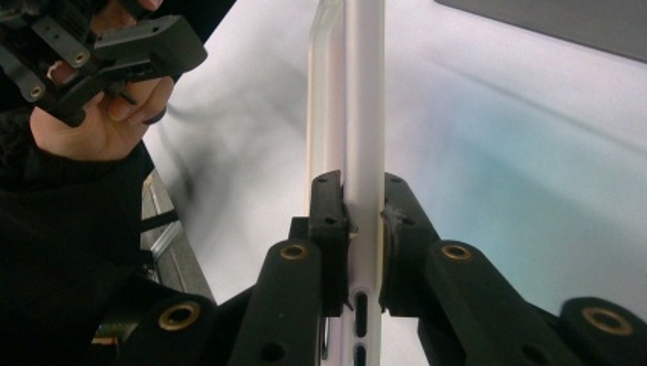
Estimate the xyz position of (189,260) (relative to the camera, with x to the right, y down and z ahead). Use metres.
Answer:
(-0.557, 0.326, 1.386)

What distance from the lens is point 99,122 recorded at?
23.1 centimetres

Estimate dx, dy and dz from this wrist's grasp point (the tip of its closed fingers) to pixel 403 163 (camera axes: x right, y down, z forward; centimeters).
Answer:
(4.6, -1.9, 11.2)

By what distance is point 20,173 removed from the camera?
237 millimetres

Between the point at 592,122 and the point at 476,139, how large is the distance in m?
0.056

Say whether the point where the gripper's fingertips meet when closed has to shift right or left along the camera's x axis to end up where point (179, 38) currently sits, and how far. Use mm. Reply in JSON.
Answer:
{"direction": "left", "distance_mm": 69}

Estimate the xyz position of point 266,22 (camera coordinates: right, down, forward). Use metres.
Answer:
(-0.066, -0.186, 0.383)

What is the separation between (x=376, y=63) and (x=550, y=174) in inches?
5.89

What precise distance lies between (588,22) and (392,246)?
207 mm

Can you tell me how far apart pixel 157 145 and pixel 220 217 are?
0.191 m

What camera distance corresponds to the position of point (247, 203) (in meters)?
0.302

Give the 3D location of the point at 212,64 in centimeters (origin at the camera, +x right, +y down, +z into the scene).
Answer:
(-14.2, -15.2, 42.6)

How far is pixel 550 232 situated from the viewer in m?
0.166

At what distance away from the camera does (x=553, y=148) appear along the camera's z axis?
0.177 metres

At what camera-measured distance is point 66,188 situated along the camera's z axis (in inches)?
9.79

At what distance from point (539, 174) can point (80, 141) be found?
292 mm

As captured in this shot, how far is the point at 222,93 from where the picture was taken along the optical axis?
390mm

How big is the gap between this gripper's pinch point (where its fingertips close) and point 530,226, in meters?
0.117

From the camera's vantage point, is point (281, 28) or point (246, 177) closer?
point (246, 177)

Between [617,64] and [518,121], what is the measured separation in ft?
0.170

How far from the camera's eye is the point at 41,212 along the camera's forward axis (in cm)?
24.7

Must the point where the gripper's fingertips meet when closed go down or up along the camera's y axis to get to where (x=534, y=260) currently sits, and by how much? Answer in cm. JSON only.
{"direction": "down", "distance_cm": 3.3}

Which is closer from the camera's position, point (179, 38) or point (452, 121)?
point (179, 38)

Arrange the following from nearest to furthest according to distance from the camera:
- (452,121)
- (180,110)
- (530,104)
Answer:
(530,104), (452,121), (180,110)

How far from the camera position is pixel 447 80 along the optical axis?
8.90 inches

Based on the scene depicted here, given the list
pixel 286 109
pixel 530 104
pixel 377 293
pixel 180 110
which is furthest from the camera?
pixel 180 110
